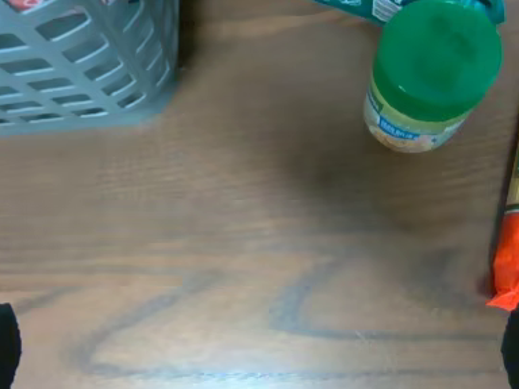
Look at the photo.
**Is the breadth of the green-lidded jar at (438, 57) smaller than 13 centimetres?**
yes

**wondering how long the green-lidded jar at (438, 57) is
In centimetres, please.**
about 9.2 centimetres

